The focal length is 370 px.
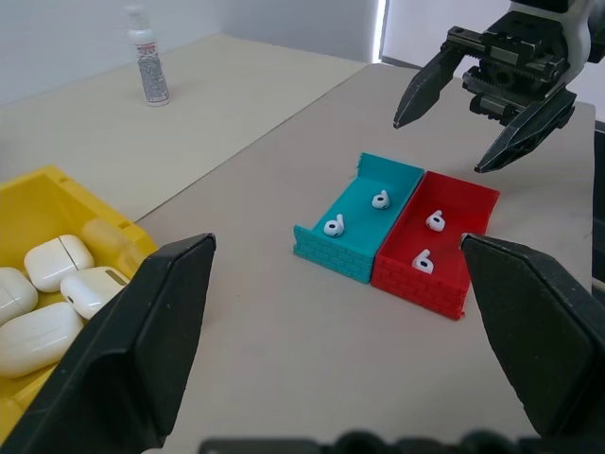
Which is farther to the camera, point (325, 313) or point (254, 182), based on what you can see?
point (254, 182)

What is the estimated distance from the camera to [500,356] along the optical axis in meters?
0.085

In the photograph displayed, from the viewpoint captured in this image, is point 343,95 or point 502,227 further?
point 343,95

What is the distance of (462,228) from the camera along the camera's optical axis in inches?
14.01

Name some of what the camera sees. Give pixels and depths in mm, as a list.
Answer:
- red tray [416, 288]: 276 mm
- teal tray [326, 250]: 302 mm

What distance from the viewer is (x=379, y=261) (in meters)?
0.281

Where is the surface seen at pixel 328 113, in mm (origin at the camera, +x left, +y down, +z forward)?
(-36, -177, 572)

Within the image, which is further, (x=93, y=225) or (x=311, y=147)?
(x=311, y=147)

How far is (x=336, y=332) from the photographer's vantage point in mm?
267

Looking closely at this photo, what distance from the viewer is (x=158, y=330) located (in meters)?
0.065

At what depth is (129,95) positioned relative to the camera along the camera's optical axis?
2.060ft

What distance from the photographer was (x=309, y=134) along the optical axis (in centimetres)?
51.4

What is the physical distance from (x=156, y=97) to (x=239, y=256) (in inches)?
15.08

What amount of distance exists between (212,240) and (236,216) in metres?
0.276

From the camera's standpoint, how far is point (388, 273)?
283 millimetres

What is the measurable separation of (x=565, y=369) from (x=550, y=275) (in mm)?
17

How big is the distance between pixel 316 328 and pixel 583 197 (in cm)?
33.7

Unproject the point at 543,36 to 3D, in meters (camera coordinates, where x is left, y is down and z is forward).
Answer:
(-0.146, -0.117, 0.224)
